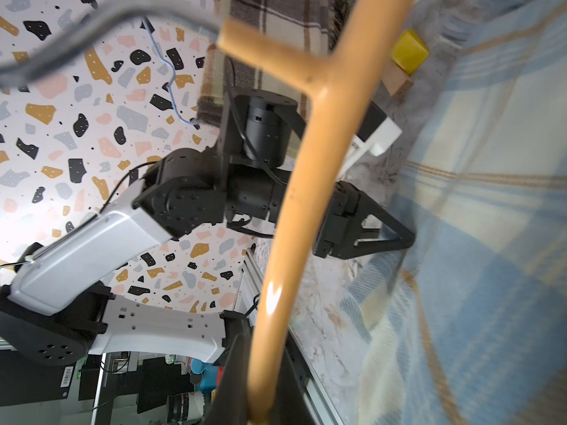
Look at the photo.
1. Looking at this photo, is pixel <192, 295> or pixel <121, 312> farther from where the picture was taken?
Pixel <192, 295>.
2. Looking at this photo, is pixel <30, 265> or pixel <29, 128> farther from where the picture was taken?
Pixel <29, 128>.
3. Looking at this photo, is pixel <320, 397> or pixel <9, 188> farther from where the picture was taken?
Pixel <9, 188>.
4. Compute the depth of pixel <42, 30> in camera coordinates.
43.1 cm.
5. Find the real distance, not the image one, between pixel <42, 30> and pixel <29, 128>.
18.9 cm.
6. Let me check the distance from pixel <121, 312> to pixel <30, 265>.
13.4 cm.
7. Tell me the distance between pixel <9, 188> and pixel <320, 397>.
76.7 cm.
